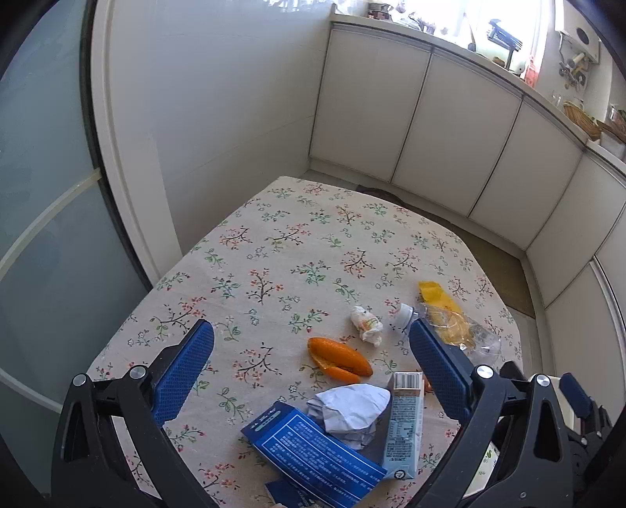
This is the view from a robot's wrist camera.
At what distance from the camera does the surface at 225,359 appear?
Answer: The camera is 25.2cm from the surface at 225,359.
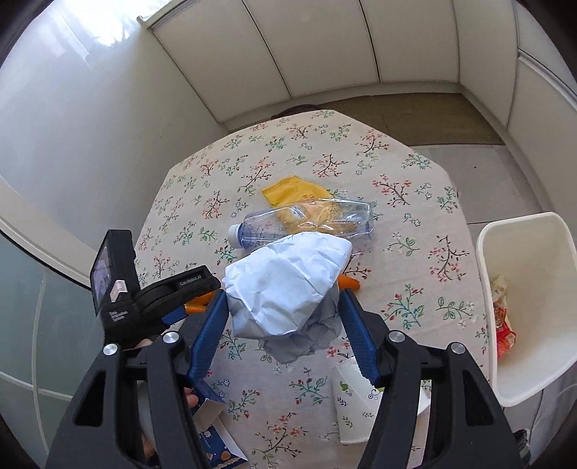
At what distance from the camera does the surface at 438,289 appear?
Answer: The camera is 18.9cm from the surface at 438,289.
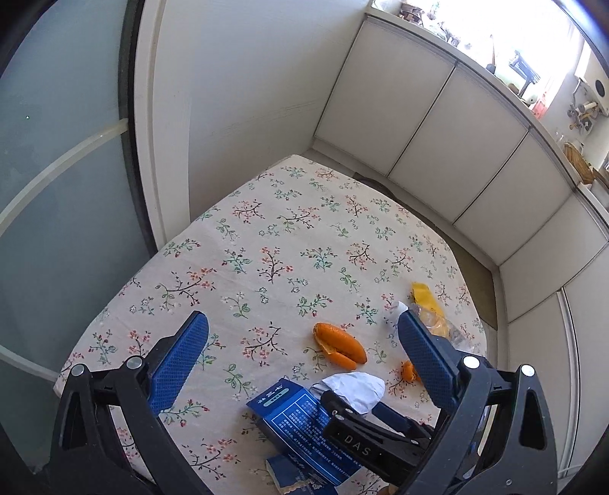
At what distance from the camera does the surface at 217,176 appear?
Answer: The camera is 55.9cm from the surface at 217,176.
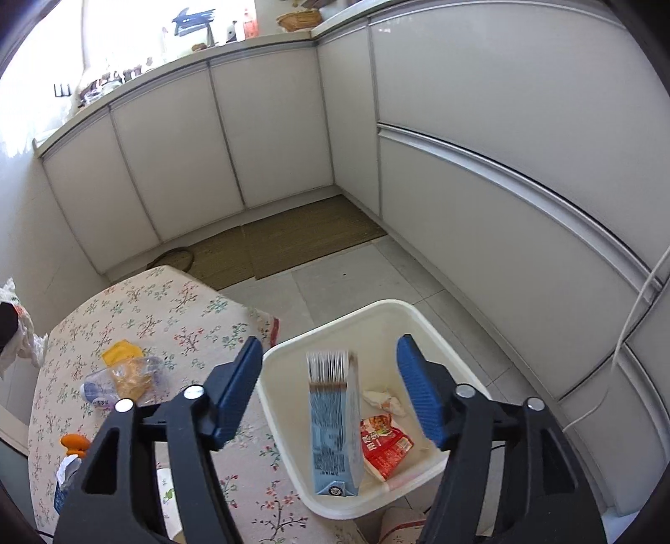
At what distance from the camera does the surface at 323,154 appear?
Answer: The camera is 100.2cm from the surface at 323,154.
